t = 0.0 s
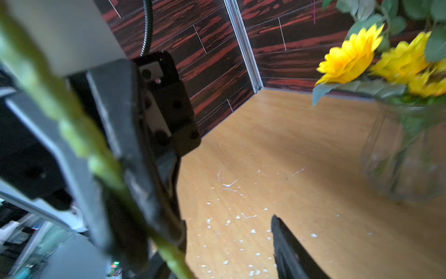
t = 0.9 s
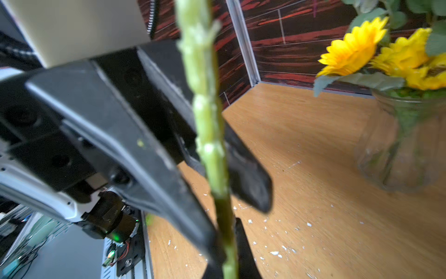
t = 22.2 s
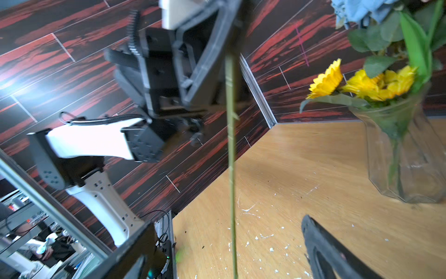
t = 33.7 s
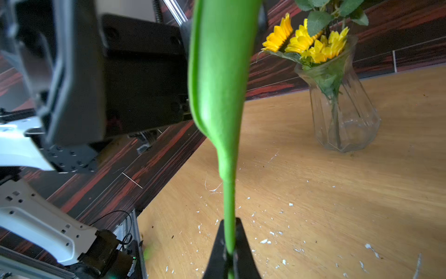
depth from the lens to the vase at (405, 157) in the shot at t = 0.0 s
234mm.
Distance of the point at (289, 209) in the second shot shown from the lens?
333mm.
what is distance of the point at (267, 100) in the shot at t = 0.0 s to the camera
719mm.
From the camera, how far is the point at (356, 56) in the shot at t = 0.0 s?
192mm.
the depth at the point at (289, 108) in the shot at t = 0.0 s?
608mm.
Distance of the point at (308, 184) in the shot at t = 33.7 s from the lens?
317mm.
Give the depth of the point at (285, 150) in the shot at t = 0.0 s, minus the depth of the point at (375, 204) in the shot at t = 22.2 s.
165mm.
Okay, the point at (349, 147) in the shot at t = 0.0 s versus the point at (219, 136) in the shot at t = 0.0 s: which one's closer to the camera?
The point at (349, 147) in the shot at t = 0.0 s.
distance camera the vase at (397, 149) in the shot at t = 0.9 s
243mm.
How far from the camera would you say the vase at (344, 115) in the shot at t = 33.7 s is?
283mm.
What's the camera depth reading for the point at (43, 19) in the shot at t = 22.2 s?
586mm.
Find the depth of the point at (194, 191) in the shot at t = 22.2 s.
832mm.
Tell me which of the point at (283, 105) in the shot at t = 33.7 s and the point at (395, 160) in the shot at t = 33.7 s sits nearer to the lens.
The point at (395, 160) in the shot at t = 33.7 s.
